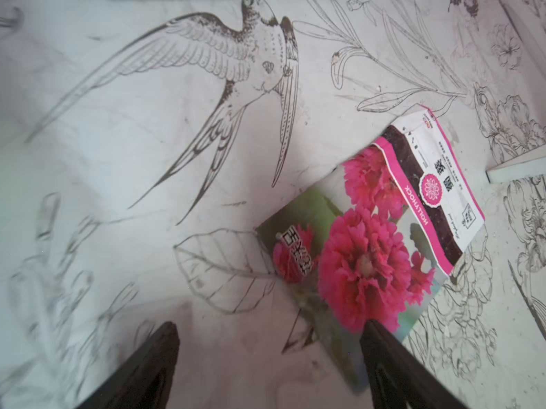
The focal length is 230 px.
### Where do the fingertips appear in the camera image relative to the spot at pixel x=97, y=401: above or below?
Above.

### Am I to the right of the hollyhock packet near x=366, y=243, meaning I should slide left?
No.

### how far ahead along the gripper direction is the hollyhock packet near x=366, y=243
6.2 centimeters.

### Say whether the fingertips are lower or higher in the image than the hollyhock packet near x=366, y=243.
Lower.

